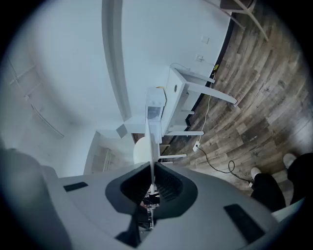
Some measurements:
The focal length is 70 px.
depth of point <208, 156>: 99.6 cm
estimated 3D distance, point <136, 131> to point <161, 111>: 88.8 cm
Distance (point <106, 106>, point <120, 99>): 26.7 cm
depth at point <106, 106>: 106.5 cm
